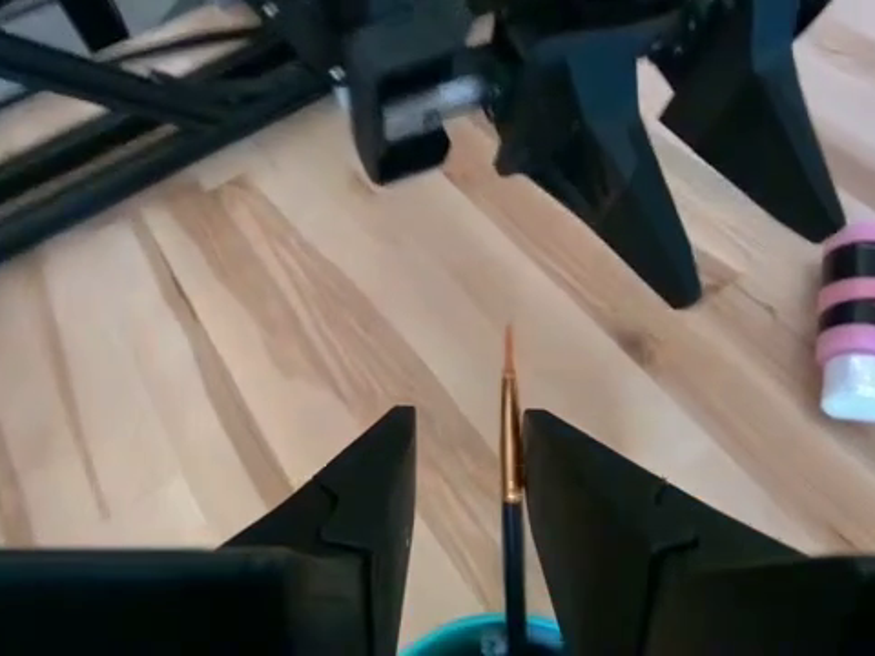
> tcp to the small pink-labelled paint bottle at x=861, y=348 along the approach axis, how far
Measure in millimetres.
I'd say 148 mm.
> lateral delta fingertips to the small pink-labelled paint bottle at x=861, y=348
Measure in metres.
Should be 0.189 m right.
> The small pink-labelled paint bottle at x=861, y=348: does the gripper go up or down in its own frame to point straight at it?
Go down.
